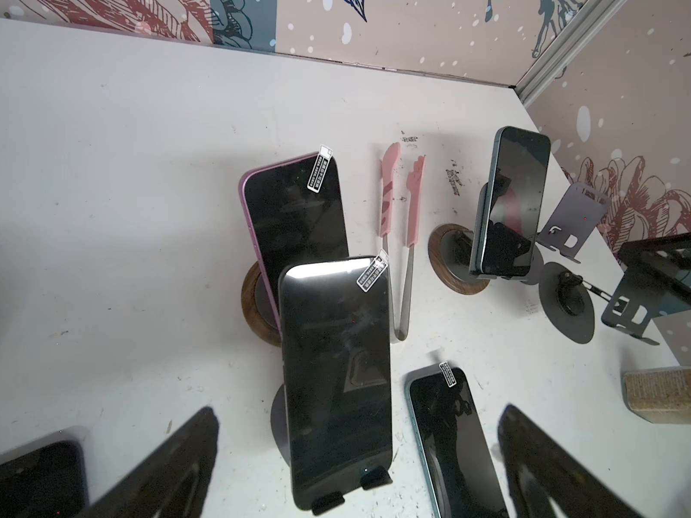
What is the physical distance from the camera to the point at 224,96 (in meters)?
0.37

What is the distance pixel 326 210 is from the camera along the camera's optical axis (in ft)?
0.70

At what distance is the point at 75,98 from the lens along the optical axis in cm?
30.8

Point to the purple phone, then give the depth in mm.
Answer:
(293, 215), 199 mm

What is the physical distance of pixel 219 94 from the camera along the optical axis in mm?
366

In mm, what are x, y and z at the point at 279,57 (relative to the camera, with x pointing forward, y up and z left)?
(428, 278, 96)

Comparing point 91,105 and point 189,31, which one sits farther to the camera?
point 189,31

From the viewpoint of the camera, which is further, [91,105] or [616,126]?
[616,126]

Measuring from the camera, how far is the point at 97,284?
0.25m

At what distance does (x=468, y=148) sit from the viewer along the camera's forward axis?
48.2 centimetres

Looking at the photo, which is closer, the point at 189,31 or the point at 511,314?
the point at 511,314

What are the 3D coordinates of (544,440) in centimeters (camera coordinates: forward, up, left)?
(7.5, -4.4, -5.2)

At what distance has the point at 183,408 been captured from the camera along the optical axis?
23.5cm

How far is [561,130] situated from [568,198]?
1.252ft

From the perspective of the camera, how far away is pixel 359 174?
385 millimetres

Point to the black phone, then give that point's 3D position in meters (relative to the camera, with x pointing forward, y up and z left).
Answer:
(337,381), at (0.185, -0.072, 0.004)

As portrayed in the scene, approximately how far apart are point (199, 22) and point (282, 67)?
4.70 inches

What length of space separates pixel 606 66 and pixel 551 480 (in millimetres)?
740

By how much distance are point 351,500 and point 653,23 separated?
0.78 meters
